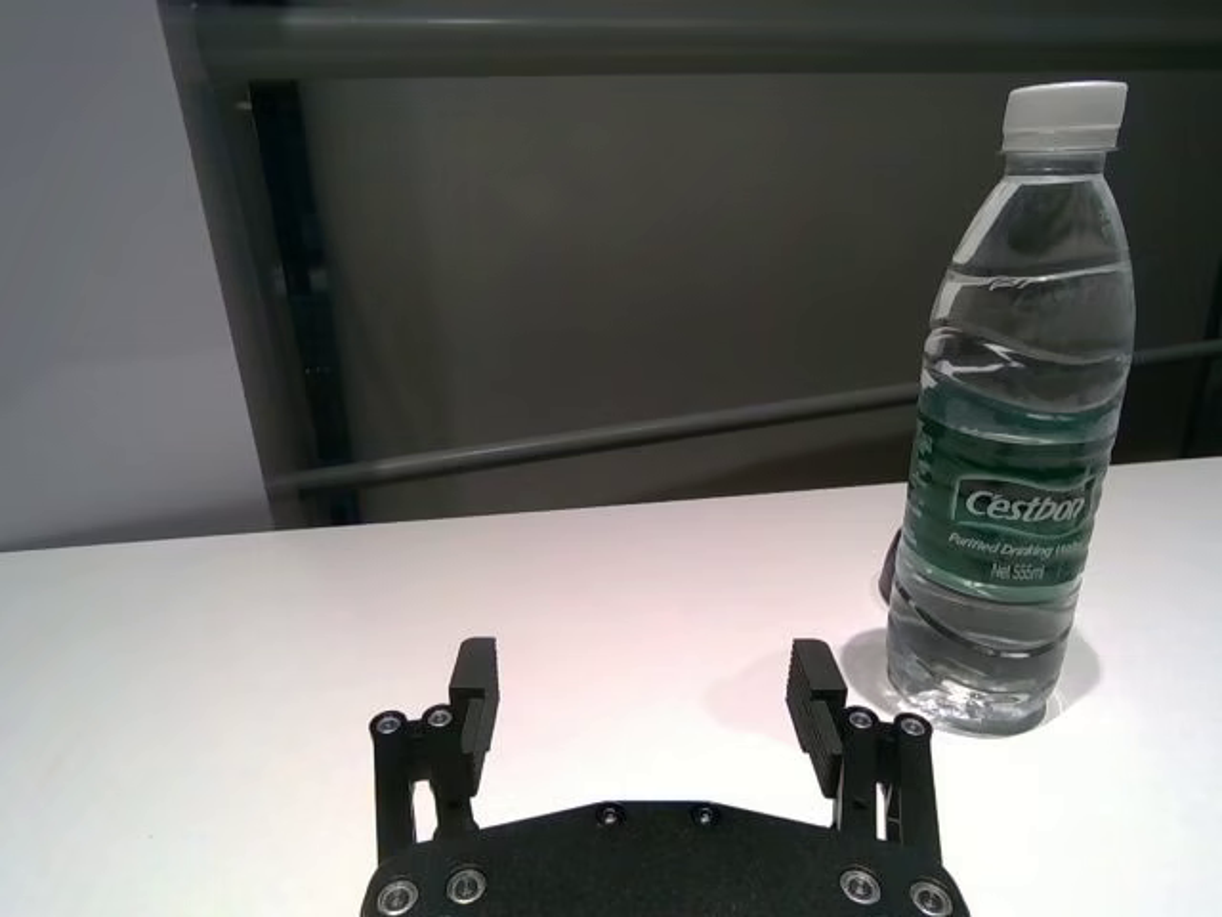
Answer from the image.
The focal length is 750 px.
How much does the bottle at (1012, 438) measure along its longest side?
A. 109 millimeters B. 222 millimeters C. 156 millimeters
B
